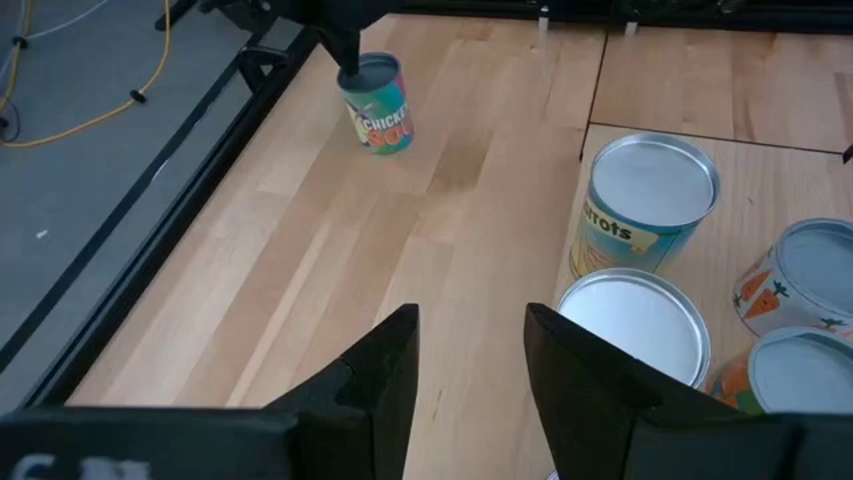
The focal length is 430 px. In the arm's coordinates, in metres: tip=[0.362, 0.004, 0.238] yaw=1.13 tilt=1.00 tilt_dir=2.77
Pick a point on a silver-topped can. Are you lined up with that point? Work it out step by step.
Silver-topped can: pixel (795, 286)
Spot straight below the gripper: (480, 477)
Error right in the image: about 0.183 m
Error up in the image: about 0.076 m
Image right, in the arm's axes = (cos(yaw), sin(yaw)) = (cos(1.13), sin(1.13)) = (0.427, 0.904)
Image up, in the arm's axes = (-sin(yaw), cos(yaw)) = (-0.904, 0.427)
Move = error right * image right + error up * image up = 0.183 * (0.427, 0.904) + 0.076 * (-0.904, 0.427) = (0.009, 0.198) m
New position = tip + move = (0.362, 0.004) + (0.009, 0.198) = (0.371, 0.202) m
Distance to move = sqrt(0.009^2 + 0.198^2) = 0.198 m
Lined up (within 0.02 m)? 0.198 >= 0.02, so no
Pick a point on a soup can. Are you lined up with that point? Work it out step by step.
Soup can: pixel (375, 91)
Spot straight below the gripper: (480, 477)
Error right in the image: about -0.079 m
Error up in the image: about 0.318 m
Image right, in the arm's axes = (cos(yaw), sin(yaw)) = (cos(1.13), sin(1.13)) = (0.427, 0.904)
Image up, in the arm's axes = (-sin(yaw), cos(yaw)) = (-0.904, 0.427)
Move = error right * image right + error up * image up = -0.079 * (0.427, 0.904) + 0.318 * (-0.904, 0.427) = (-0.321, 0.064) m
New position = tip + move = (0.362, 0.004) + (-0.321, 0.064) = (0.041, 0.068) m
Distance to move = sqrt((-0.321)^2 + 0.064^2) = 0.327 m
Lined up (within 0.02 m)? 0.327 >= 0.02, so no
